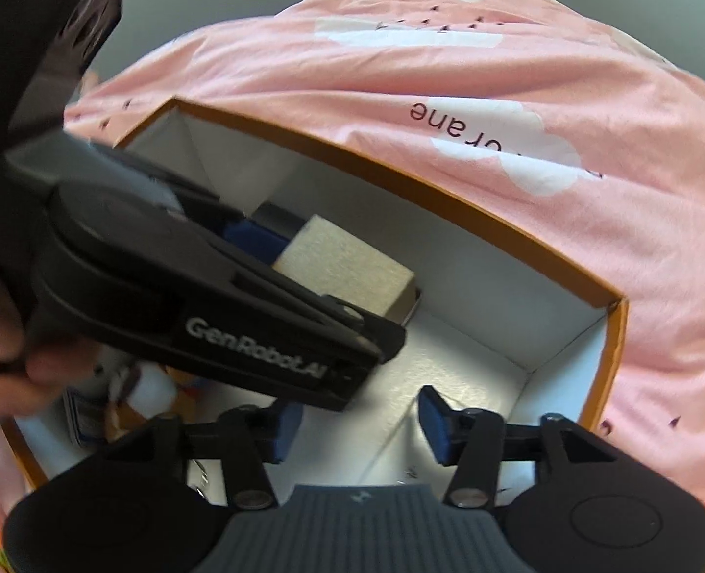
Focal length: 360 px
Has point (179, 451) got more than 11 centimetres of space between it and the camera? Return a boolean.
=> false
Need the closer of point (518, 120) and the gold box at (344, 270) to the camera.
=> gold box at (344, 270)
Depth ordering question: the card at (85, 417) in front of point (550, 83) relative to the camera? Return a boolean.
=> true
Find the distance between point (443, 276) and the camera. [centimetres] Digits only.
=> 20.1
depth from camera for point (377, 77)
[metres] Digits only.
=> 0.300
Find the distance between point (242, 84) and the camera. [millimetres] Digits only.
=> 330
